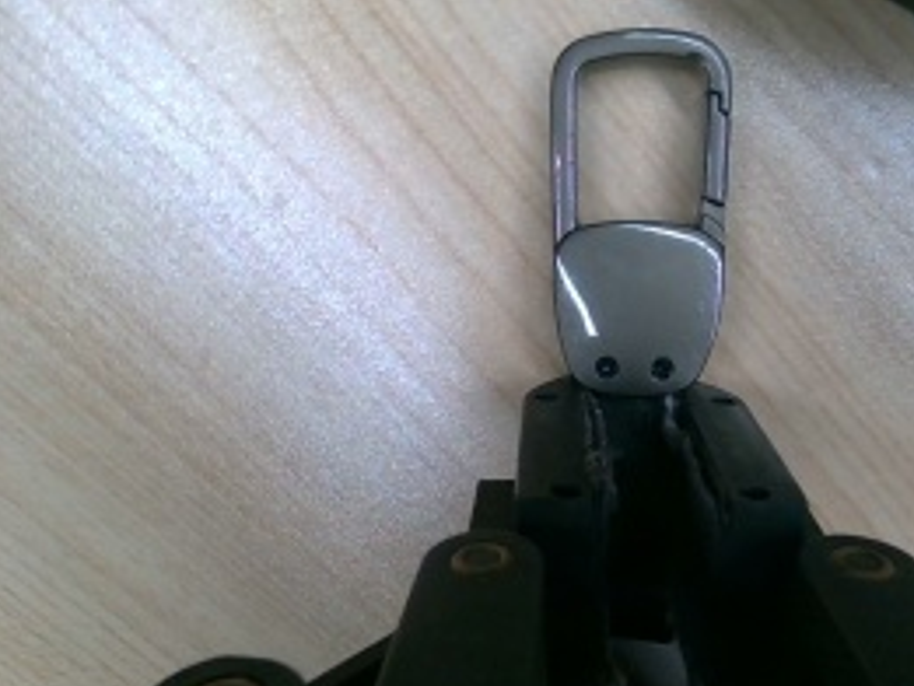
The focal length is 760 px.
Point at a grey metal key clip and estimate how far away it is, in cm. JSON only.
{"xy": [642, 271], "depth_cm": 8.3}
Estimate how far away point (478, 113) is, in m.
0.095
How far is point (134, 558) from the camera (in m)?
0.113
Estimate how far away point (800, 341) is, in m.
0.105
